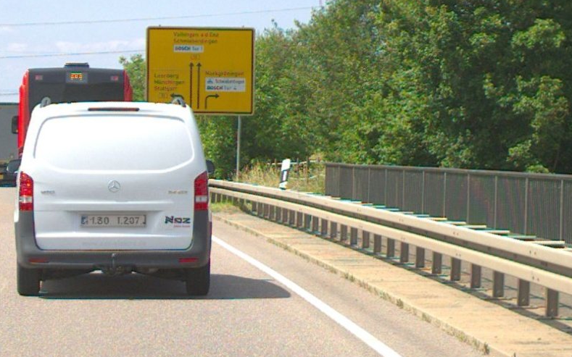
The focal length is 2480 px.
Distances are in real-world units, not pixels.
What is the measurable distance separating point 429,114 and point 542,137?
5.06 metres

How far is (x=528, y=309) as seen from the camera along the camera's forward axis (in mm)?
21050

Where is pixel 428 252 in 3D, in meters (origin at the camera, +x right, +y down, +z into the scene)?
(1.67, 0.86, 29.25)

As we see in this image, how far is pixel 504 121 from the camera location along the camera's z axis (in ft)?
170

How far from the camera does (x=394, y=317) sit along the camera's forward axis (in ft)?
69.0

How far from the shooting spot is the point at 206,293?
2415cm

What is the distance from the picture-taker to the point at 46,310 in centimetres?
2178

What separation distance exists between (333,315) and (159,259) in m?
1.98

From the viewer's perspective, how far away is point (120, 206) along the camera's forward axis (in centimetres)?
2254

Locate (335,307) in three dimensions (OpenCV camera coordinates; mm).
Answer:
(440, 1151, 22358)

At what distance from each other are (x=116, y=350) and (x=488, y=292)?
21.6ft

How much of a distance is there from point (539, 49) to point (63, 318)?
3079cm

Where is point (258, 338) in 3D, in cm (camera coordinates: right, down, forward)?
(-21, 120, 1877)

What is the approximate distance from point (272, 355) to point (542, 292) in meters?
4.41

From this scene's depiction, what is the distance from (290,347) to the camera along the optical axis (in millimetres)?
18018

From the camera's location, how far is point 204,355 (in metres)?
17.4

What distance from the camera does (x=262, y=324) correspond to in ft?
65.9
